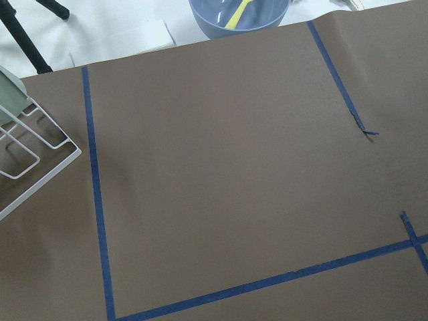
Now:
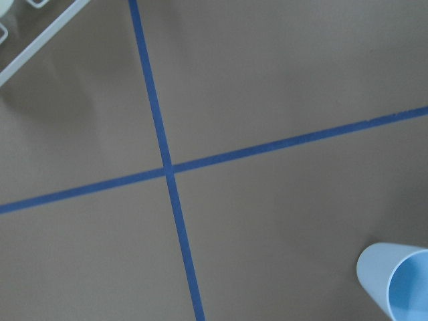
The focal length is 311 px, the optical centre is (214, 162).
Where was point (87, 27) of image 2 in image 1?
[55, 192]
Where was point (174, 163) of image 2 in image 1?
[118, 317]
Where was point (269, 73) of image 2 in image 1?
[207, 229]
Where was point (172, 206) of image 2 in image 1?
out of view
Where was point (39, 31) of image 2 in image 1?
[14, 196]
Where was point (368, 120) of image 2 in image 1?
[295, 270]
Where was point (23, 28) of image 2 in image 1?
[1, 194]
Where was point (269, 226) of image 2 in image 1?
out of view
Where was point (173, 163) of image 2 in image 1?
[117, 317]
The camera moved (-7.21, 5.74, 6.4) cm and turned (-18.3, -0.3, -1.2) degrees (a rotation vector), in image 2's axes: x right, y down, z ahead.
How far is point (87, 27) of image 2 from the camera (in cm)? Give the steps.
In image 1: (55, 192)
Lens distortion: small
With the camera's turn undone = (55, 192) rotated by (18.3, 0.3, 1.2) degrees = (54, 88)
Shift in y = 88 − 27 = 61 px
Pixels from centre = 88 − 162 = -74 px
Depth = (focal length × move down − pixels from centre × move ahead) ÷ shift = (311 × 5.74 − (-74) × 6.4) ÷ 61 = (1785.14 − (-473.6)) ÷ 61 = 2258.74 ÷ 61 = 37.0 cm
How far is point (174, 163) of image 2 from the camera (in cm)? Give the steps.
In image 1: (118, 317)
Lens distortion: small
With the camera's turn undone = (118, 317) rotated by (18.3, 0.3, 1.2) degrees = (127, 205)
Shift in x = 127 − 174 = -47 px
Pixels from centre = 127 − 214 = -87 px
Depth = (focal length × move right − pixels from centre × move ahead) ÷ shift = (311 × (-7.21) − (-87) × 6.4) ÷ (-47) = (-2242.31 − (-556.8)) ÷ (-47) = -1685.51 ÷ (-47) = 35.9 cm
